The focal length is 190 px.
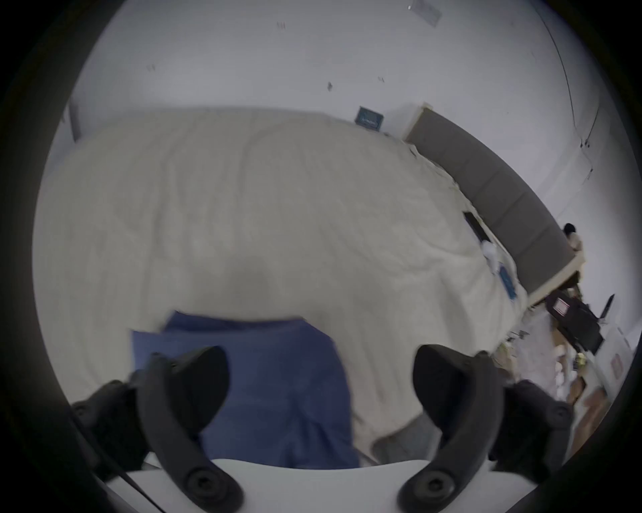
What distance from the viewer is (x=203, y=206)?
276 mm

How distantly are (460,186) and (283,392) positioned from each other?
1022mm

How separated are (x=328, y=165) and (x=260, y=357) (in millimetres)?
466

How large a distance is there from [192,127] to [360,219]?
62.0 centimetres

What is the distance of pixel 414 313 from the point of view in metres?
0.294

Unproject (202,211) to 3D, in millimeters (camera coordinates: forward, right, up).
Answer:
(270, -199, 75)

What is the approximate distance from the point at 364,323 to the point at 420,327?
0.365ft

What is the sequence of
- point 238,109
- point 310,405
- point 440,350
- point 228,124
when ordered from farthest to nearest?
point 238,109 → point 228,124 → point 310,405 → point 440,350

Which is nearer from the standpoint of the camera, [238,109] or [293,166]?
[293,166]

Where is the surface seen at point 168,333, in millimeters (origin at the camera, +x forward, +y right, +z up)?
(162, -181, -90)

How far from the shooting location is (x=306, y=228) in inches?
12.67

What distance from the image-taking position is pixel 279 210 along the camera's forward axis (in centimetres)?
32.4

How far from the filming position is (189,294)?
0.201 meters

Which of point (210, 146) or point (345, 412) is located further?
point (210, 146)

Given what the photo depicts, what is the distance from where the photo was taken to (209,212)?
27.5cm

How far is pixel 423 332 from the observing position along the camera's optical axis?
10.98 inches

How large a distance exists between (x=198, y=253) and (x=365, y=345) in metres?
0.268

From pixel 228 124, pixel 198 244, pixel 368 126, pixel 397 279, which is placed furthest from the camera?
pixel 368 126

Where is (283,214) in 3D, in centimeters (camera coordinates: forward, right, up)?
(32.2, -6.7, 7.5)

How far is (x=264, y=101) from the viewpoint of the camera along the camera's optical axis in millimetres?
737

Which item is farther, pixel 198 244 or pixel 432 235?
pixel 432 235

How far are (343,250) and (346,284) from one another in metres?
0.063

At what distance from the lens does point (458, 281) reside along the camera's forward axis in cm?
38.5
